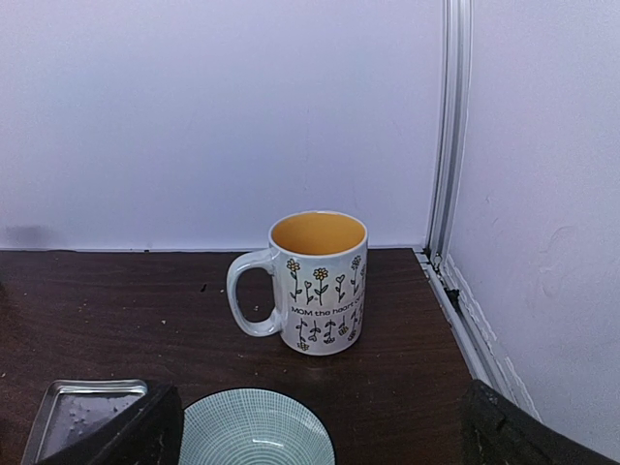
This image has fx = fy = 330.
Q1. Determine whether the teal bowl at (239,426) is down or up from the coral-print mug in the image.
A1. Down

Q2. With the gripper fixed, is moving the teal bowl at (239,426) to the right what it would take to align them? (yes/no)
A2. Yes

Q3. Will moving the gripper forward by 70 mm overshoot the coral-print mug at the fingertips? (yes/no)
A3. No

